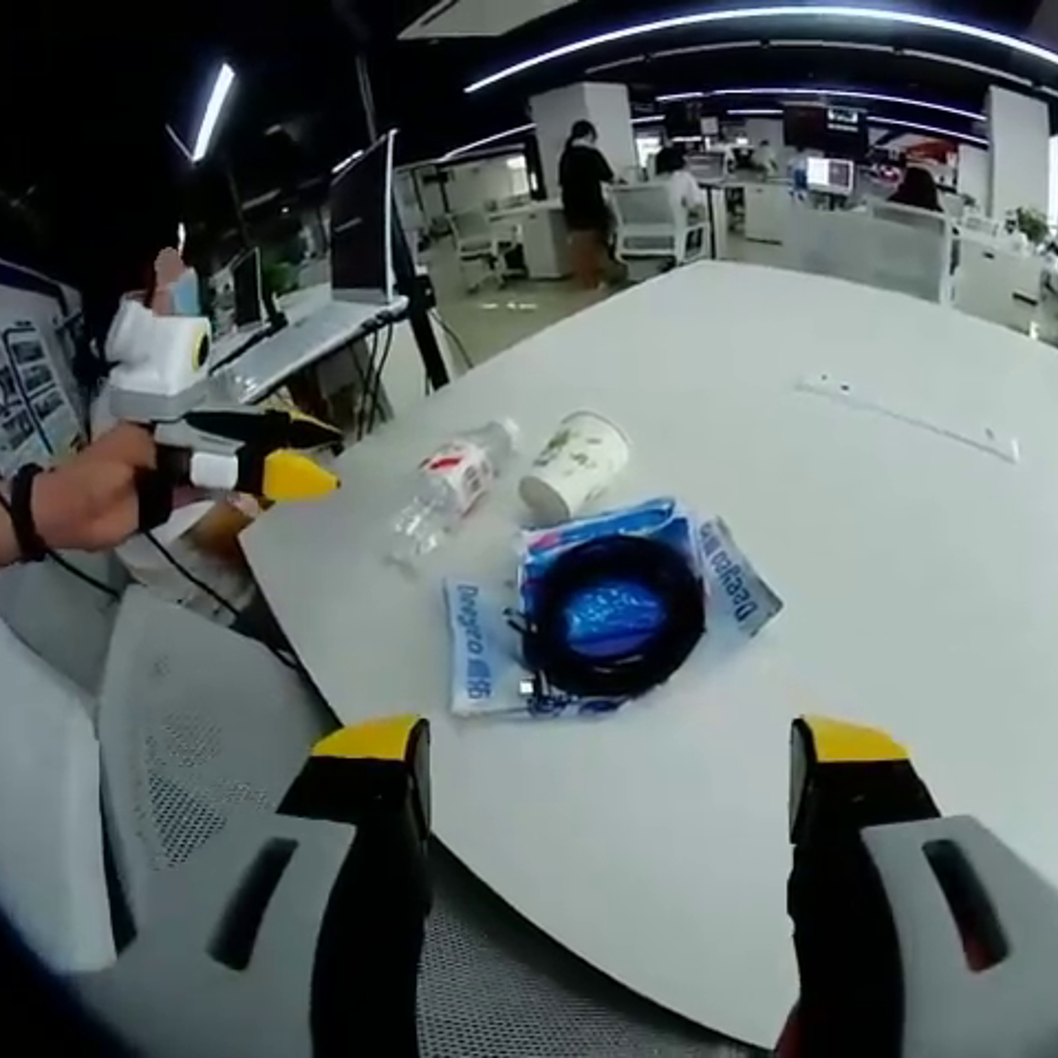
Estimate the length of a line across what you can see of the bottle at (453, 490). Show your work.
Real size ≈ 5.8 cm
Endpoints: (424, 461), (471, 508)
Apparent size = √((471 − 424)² + (508 − 461)²) = 66 px
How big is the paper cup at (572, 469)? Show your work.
Real size ≈ 10.0 cm
Endpoints: (536, 518), (609, 421)
Apparent size = √((609 − 536)² + (518 − 421)²) = 121 px
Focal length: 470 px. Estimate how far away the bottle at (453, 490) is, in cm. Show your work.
Distance = focal length × real size ÷ apparent size = 470 × 5.8 ÷ 66 = 41.3 cm
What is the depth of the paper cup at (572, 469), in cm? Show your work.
Distance = focal length × real size ÷ apparent size = 470 × 10.0 ÷ 121 = 38.8 cm
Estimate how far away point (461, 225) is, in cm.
380.6
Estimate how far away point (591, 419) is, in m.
0.382
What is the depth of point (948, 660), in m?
0.234
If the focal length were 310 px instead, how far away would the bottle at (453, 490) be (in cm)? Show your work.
Distance = focal length × real size ÷ apparent size = 310 × 5.8 ÷ 66 = 27.2 cm
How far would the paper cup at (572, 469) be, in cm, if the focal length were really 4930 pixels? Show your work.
Distance = focal length × real size ÷ apparent size = 4930 × 10.0 ÷ 121 = 407.4 cm
